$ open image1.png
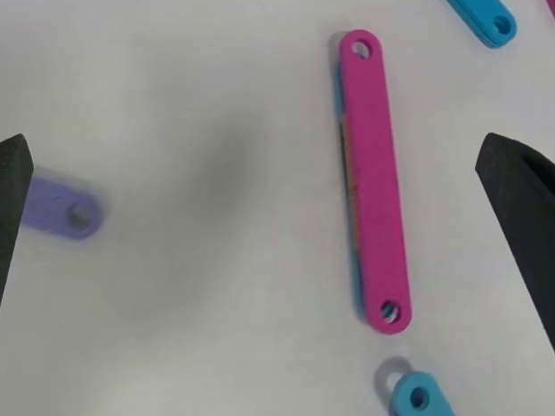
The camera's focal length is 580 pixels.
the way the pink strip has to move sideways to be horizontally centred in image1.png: left.
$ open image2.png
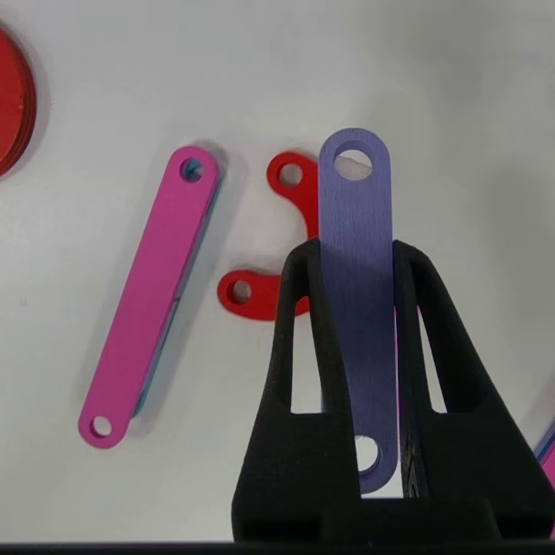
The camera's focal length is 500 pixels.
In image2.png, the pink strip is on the left.
